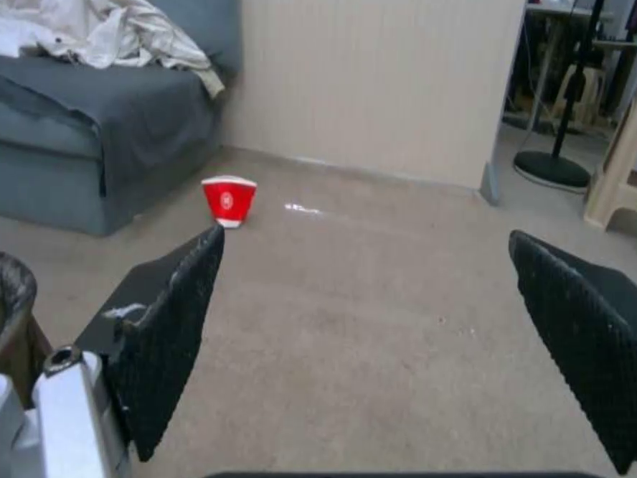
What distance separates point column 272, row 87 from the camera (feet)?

Approximately 4.9 feet.

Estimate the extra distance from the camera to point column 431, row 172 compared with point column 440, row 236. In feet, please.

Approximately 1.2 feet.

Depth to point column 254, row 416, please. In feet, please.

Approximately 1.9 feet.

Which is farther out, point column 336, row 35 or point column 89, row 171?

Point column 336, row 35.

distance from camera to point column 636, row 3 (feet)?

Approximately 9.5 feet.

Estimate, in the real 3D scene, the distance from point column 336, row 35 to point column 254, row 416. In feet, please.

Approximately 3.9 feet.

